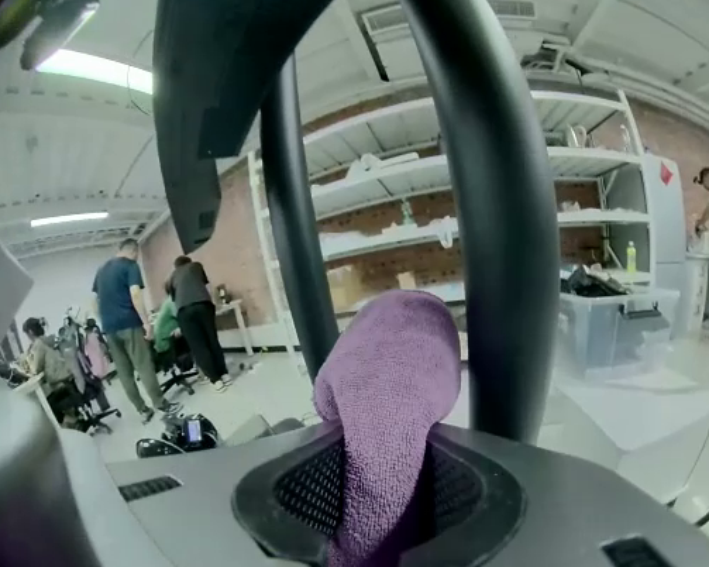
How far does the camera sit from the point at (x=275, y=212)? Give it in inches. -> 9.2 in
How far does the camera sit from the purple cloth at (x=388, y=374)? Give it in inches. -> 3.3 in
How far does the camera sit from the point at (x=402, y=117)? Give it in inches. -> 52.5 in
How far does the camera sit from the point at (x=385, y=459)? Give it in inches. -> 2.6 in
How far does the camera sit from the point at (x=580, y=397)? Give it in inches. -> 14.7 in
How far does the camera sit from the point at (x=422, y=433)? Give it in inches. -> 2.8 in
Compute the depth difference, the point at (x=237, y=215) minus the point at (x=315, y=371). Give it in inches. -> 96.5 in
